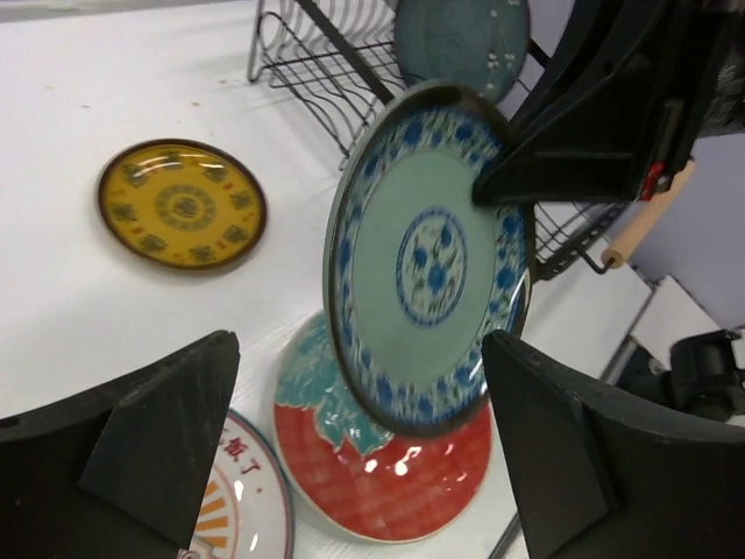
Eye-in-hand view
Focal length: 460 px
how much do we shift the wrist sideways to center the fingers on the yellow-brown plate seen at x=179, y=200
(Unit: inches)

7.1 in left

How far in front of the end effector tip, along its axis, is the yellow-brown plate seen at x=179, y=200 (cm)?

about 25.7 cm

